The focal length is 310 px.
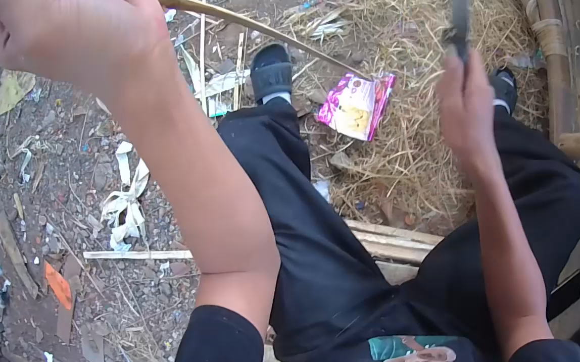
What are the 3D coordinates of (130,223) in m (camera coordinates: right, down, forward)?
(-0.509, 0.117, 0.883)

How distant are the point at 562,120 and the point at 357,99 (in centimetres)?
52.5

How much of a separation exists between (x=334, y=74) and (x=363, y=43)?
12.5 centimetres

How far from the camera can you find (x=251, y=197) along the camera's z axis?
0.263 metres

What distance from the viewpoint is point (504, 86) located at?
2.199ft

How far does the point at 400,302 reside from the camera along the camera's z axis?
383mm

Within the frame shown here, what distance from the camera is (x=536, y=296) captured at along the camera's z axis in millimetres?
253

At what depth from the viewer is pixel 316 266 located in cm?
37.8

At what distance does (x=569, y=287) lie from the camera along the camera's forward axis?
0.459 meters

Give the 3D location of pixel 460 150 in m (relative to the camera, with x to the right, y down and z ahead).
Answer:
(0.180, -0.037, 0.295)

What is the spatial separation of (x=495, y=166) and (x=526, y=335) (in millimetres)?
193

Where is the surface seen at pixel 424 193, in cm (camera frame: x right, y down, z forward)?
(35.7, 3.0, 77.5)

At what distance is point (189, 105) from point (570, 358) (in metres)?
0.393

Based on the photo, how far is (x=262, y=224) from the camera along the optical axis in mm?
286

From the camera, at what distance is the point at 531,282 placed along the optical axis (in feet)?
0.851

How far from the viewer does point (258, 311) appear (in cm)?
27.5
